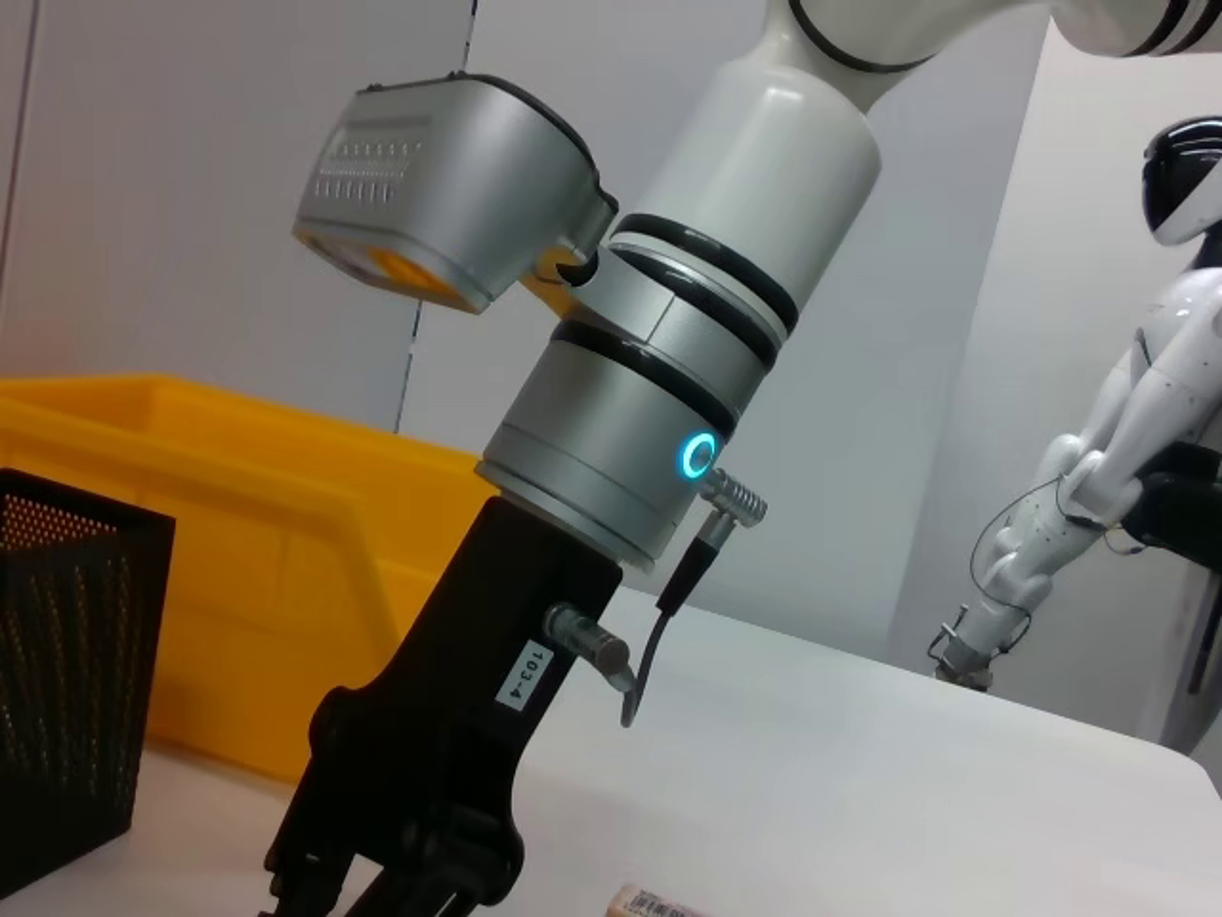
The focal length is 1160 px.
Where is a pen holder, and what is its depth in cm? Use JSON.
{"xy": [67, 709], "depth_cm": 35.4}
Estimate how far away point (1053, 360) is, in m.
2.421
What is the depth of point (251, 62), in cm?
63.8
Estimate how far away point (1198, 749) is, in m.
1.982
